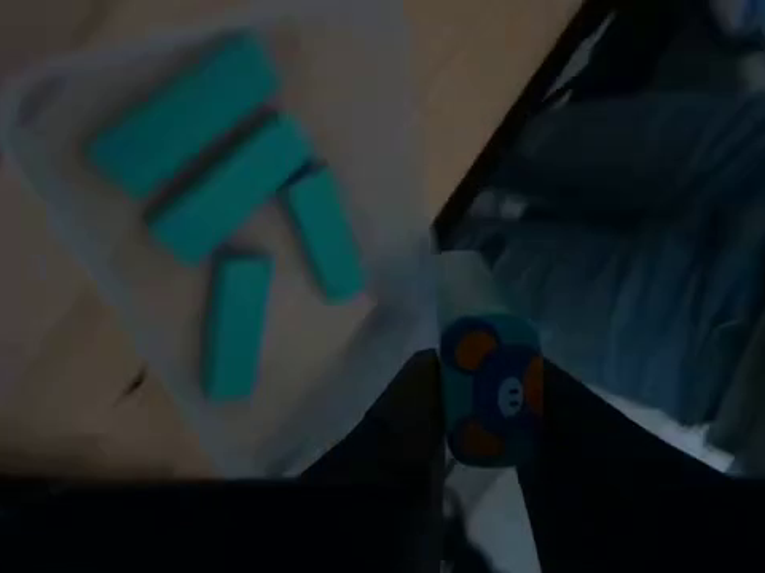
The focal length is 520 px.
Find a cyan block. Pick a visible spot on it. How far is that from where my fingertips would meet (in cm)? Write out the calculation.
Where the fingertips would meet: at (480, 381), depth ≈ 11.0 cm
Cyan block: at (144, 150), depth ≈ 19.6 cm
Ahead = object depth − fingertip depth = 19.6 − 11.0 = 8.6 cm
Right of the fingertips ≈ -12.0 cm
Down from the fingertips ≈ -7.3 cm
Straight-line distance = √(ahead² + right² + down²) = √(8.6² + (-12.0)² + (-7.3)²) = 16.5 cm
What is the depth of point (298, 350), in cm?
29.7
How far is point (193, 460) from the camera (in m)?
0.280
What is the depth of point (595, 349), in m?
0.496
